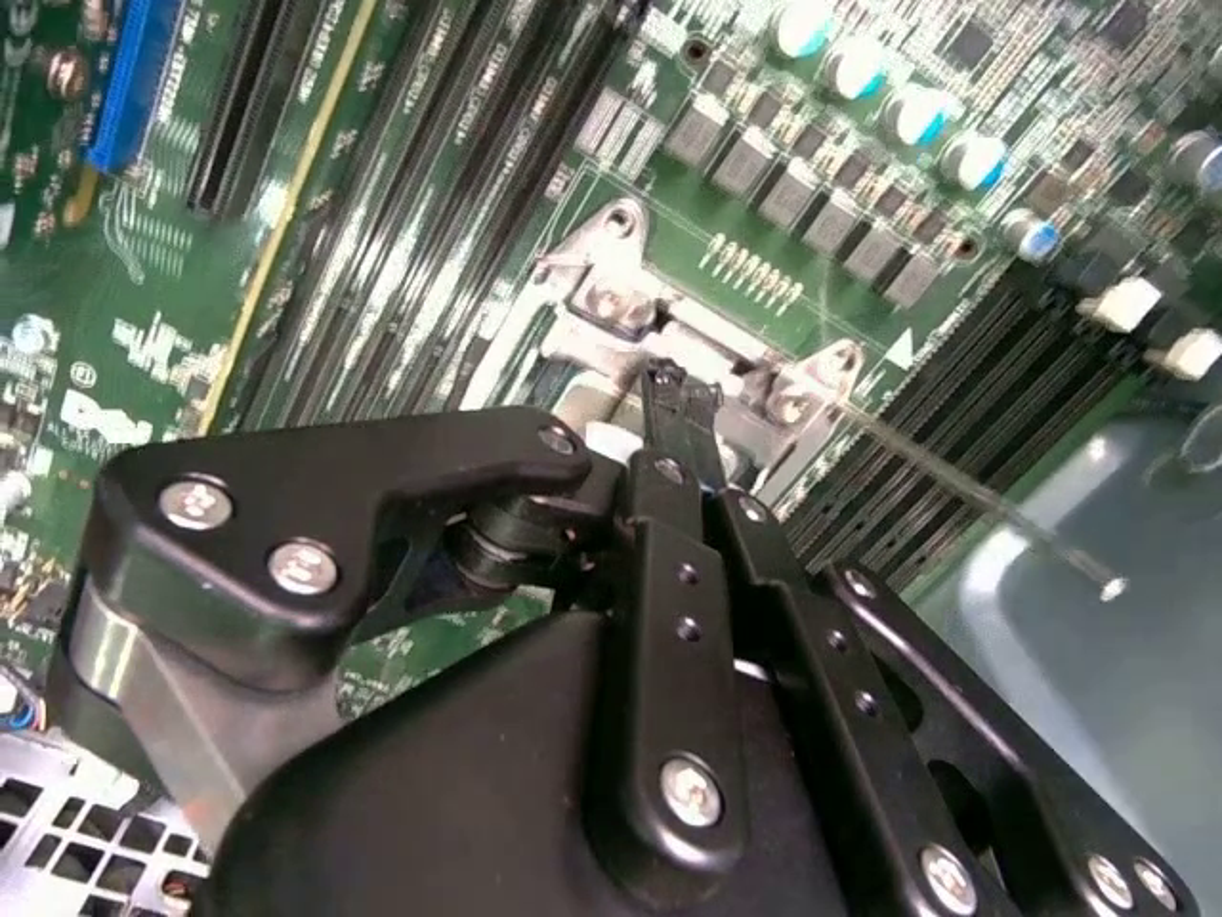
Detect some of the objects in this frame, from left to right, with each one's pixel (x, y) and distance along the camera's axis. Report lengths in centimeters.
- silver cylindrical capacitor: [31, 335], 15.5 cm
- perforated metal grille: [69, 847], 23.6 cm
- green motherboard: [216, 214], 13.5 cm
- black memory slot: [272, 39], 12.4 cm
- black memory slot: [442, 104], 13.4 cm
- black memory slot: [510, 100], 13.4 cm
- black memory slot: [583, 73], 13.2 cm
- silver cylindrical capacitor: [854, 67], 12.6 cm
- silver cylindrical capacitor: [915, 115], 12.9 cm
- silver cylindrical capacitor: [972, 161], 13.4 cm
- black memory slot: [1016, 375], 16.2 cm
- silver cylindrical capacitor: [1033, 237], 14.1 cm
- white plastic connector: [1125, 304], 13.7 cm
- white plastic connector: [1192, 358], 14.3 cm
- silver cylindrical capacitor: [1196, 161], 13.6 cm

